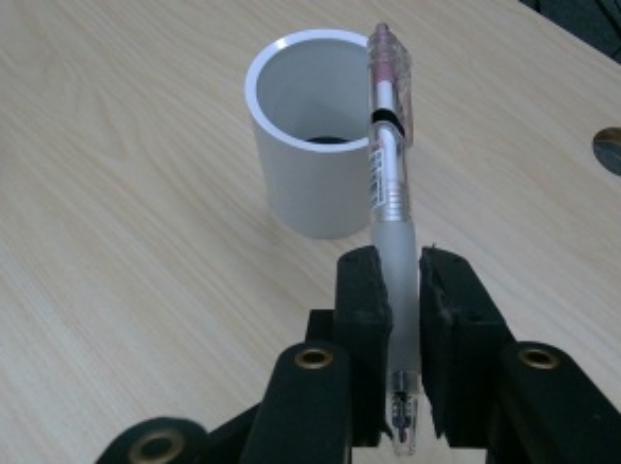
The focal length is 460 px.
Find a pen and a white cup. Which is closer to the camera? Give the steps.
Pen: pixel (393, 240), depth ≈ 10.8 cm
White cup: pixel (306, 77), depth ≈ 27.9 cm
Compare the depths: 10.8 < 27.9
Closer: pen
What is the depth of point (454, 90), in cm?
37.2
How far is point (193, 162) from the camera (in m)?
0.33
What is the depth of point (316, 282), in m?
0.29
